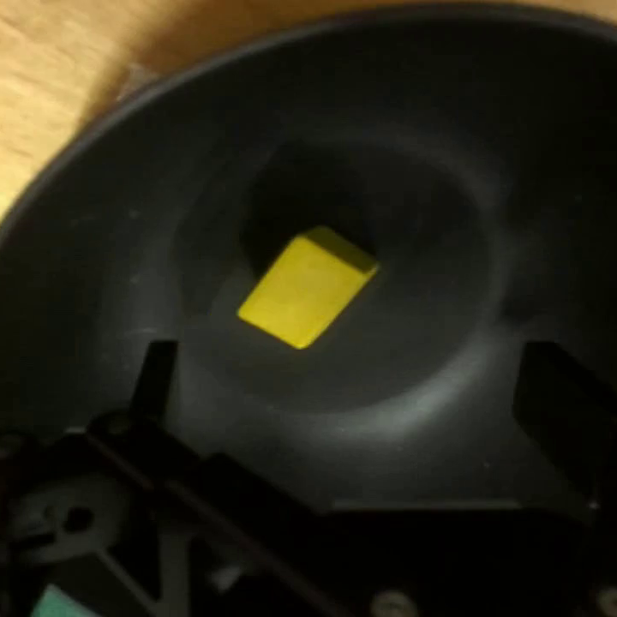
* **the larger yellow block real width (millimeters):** 21
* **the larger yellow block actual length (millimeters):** 30
